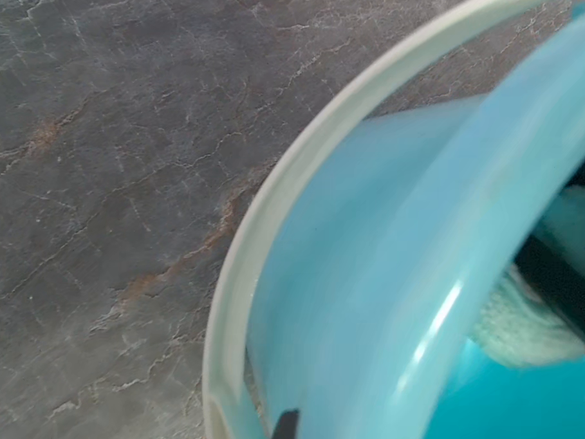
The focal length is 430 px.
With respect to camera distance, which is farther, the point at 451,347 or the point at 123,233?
the point at 123,233

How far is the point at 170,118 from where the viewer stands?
279 millimetres

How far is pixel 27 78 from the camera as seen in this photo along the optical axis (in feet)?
0.869

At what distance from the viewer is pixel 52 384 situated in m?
0.243

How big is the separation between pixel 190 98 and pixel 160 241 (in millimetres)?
89

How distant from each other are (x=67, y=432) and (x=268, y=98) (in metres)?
0.215

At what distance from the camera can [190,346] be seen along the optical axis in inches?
10.25

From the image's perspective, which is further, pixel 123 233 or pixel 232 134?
pixel 232 134

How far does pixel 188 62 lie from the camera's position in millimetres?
288

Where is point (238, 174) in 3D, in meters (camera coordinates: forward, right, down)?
(0.283, -0.034, -0.028)

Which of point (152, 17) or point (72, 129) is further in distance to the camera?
point (152, 17)

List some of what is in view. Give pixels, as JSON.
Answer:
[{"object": "teal plastic bucket", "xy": [466, 183]}]

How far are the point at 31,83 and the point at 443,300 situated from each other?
286mm

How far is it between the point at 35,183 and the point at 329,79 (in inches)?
7.77

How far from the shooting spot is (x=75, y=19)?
0.277m

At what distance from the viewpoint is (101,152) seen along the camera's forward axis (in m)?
0.267

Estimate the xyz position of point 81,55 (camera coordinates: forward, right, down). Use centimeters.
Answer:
(27.4, -13.1, -9.7)

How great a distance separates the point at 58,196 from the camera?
258mm
